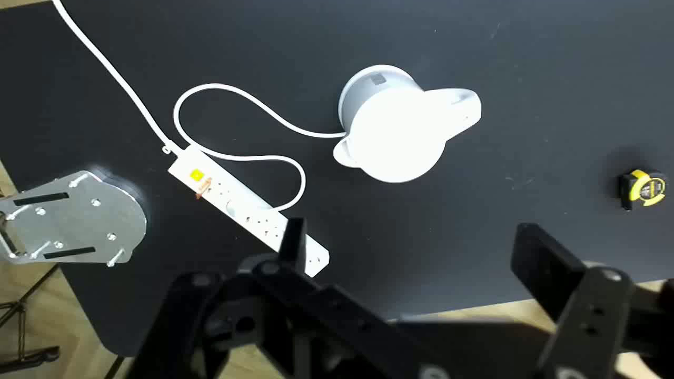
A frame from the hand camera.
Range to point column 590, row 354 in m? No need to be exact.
0.08 metres.
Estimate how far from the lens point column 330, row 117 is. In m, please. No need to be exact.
0.64 metres.
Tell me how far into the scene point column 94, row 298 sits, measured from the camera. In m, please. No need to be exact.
0.78 metres.
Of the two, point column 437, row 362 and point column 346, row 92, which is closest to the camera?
Point column 437, row 362.
